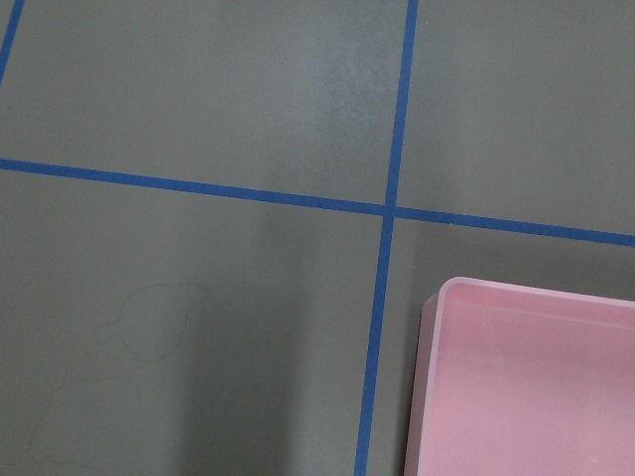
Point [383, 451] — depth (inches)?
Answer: 15.4
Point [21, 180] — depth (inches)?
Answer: 17.3
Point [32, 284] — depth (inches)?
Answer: 16.6
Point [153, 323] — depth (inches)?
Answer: 16.3
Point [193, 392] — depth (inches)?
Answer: 15.8
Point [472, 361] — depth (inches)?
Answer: 15.7
